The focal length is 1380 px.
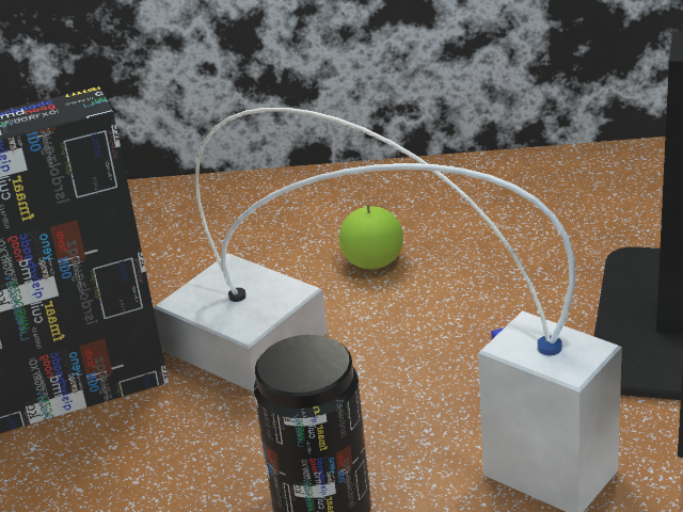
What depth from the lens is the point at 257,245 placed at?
4.727ft

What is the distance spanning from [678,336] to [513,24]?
416 millimetres

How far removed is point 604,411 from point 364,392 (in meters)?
0.25

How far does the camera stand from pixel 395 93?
4.989 feet

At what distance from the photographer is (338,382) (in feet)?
3.29

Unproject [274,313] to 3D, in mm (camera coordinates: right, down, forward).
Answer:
(-60, 51, 1247)

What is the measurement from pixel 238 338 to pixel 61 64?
44.9 centimetres

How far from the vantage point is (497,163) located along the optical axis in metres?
1.54

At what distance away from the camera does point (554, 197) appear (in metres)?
1.47

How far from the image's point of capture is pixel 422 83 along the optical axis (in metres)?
1.51

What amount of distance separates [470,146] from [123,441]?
0.56m

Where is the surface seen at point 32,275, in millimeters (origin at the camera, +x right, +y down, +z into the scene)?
(-258, 16, 1156)

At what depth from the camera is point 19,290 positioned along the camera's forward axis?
3.803ft

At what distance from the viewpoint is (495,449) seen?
109.8 cm

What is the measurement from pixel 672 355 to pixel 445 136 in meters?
0.44

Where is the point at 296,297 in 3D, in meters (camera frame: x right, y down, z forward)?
(-0.041, 0.038, 1.265)

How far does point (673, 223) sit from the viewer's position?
117.8cm
